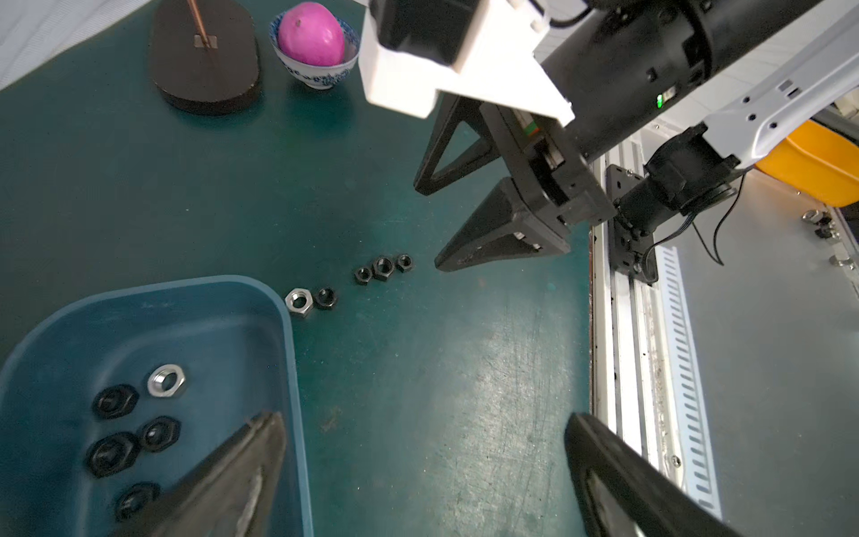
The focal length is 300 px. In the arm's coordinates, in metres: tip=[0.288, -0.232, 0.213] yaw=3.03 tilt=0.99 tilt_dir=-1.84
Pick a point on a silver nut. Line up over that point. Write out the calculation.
Silver nut: at (299, 299)
Spot straight below the gripper: (373, 435)
Offset right in the picture ≈ -0.082 m
Offset up in the picture ≈ 0.113 m
Picture right, in the arm's axes = (cos(yaw), sin(yaw)) = (cos(3.03), sin(3.03)) = (-0.994, 0.111)
Picture up, in the arm's axes = (-sin(yaw), cos(yaw)) = (-0.111, -0.994)
Move = offset right × picture right + offset up × picture up = -0.082 × (-0.994, 0.111) + 0.113 × (-0.111, -0.994) = (0.069, -0.121) m
Goal = tip + move = (0.288, -0.232) + (0.069, -0.121) = (0.357, -0.353) m
Length of the move = √(0.069² + (-0.121)²) = 0.139 m
Lined up already (within 0.02 m)? 0.139 ≥ 0.02, so no
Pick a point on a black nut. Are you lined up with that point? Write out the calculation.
Black nut: at (112, 455)
Spot straight below the gripper: (373, 435)
Offset right in the picture ≈ -0.186 m
Offset up in the picture ≈ -0.012 m
Picture right, in the arm's axes = (cos(yaw), sin(yaw)) = (cos(3.03), sin(3.03)) = (-0.994, 0.111)
Picture up, in the arm's axes = (-sin(yaw), cos(yaw)) = (-0.111, -0.994)
Move = offset right × picture right + offset up × picture up = -0.186 × (-0.994, 0.111) + (-0.012) × (-0.111, -0.994) = (0.186, -0.009) m
Goal = tip + move = (0.288, -0.232) + (0.186, -0.009) = (0.474, -0.241) m
Length of the move = √(0.186² + (-0.009)²) = 0.186 m
Lined up (within 0.02 m)? 0.186 ≥ 0.02, so no
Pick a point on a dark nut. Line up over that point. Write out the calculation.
Dark nut: at (159, 431)
Spot straight below the gripper: (373, 435)
Offset right in the picture ≈ -0.162 m
Offset up in the picture ≈ 0.003 m
Picture right, in the arm's axes = (cos(yaw), sin(yaw)) = (cos(3.03), sin(3.03)) = (-0.994, 0.111)
Picture up, in the arm's axes = (-sin(yaw), cos(yaw)) = (-0.111, -0.994)
Move = offset right × picture right + offset up × picture up = -0.162 × (-0.994, 0.111) + 0.003 × (-0.111, -0.994) = (0.161, -0.021) m
Goal = tip + move = (0.288, -0.232) + (0.161, -0.021) = (0.449, -0.253) m
Length of the move = √(0.161² + (-0.021)²) = 0.162 m
Lined up already (within 0.02 m)? 0.162 ≥ 0.02, so no
